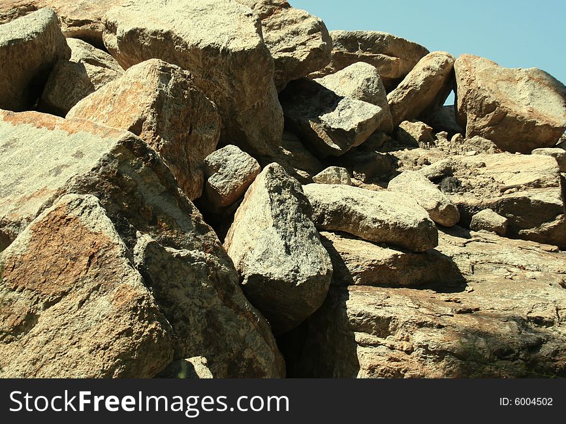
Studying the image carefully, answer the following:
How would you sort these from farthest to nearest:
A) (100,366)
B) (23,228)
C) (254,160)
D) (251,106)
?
(251,106)
(254,160)
(23,228)
(100,366)

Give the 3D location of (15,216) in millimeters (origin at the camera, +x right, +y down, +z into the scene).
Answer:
(-1259, 20, 3212)

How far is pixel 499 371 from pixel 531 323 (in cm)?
52

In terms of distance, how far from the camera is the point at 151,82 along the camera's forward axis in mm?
4132

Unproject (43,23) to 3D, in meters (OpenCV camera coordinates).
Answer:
(-1.82, -1.43, 5.17)

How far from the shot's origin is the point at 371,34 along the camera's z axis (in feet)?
27.1

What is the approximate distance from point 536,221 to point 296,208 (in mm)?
2415

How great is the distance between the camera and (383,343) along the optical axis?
3.51 m

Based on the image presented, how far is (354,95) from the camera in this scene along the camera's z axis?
639 cm

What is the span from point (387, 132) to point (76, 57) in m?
3.15

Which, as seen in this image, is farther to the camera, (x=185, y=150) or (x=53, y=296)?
(x=185, y=150)

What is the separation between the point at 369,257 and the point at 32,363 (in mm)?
2178

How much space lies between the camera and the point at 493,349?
3.45 metres

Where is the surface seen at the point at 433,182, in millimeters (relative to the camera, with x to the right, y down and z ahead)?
(1265, -245, 5739)

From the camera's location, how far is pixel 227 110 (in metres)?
5.27

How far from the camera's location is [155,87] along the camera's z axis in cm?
410

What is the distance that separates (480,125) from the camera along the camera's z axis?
7161 mm

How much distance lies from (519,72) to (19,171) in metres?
5.62

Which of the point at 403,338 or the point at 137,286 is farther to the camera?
the point at 403,338

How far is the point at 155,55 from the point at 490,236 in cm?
291

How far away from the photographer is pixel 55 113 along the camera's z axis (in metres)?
5.25

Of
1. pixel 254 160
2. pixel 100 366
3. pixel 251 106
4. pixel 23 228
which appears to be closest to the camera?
pixel 100 366

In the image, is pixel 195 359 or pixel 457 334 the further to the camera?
pixel 457 334
